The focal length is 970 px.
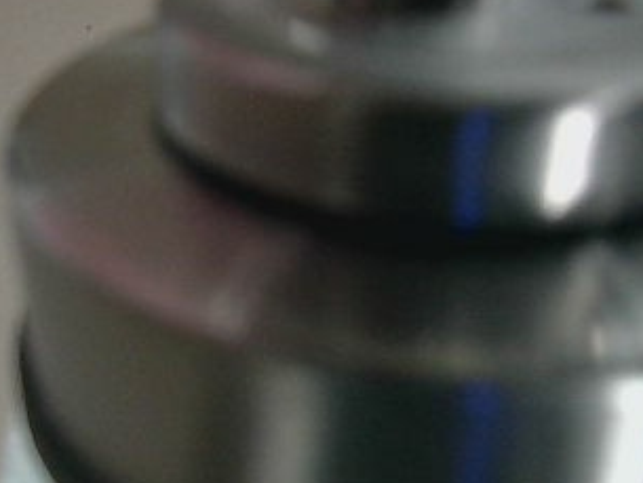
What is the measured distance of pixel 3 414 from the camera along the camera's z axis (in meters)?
0.40

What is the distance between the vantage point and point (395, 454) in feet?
0.76

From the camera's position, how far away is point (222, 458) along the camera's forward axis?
0.24 metres

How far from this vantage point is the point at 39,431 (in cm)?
26.9

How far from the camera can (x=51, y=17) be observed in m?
0.35

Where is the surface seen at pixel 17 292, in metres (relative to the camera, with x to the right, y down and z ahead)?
(-0.120, 0.020, 0.379)

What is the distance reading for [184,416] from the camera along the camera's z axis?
23.9 cm

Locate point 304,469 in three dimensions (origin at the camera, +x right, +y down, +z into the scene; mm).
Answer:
(-4, 55, 232)

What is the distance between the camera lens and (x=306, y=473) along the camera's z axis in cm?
23.2

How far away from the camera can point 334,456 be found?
23.1cm

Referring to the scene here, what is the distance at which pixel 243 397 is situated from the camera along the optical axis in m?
0.23

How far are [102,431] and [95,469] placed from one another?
0.037 ft

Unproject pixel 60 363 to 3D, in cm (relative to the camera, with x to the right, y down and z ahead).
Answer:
(-7.2, 3.4, 26.3)

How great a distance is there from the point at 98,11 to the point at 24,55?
51 millimetres
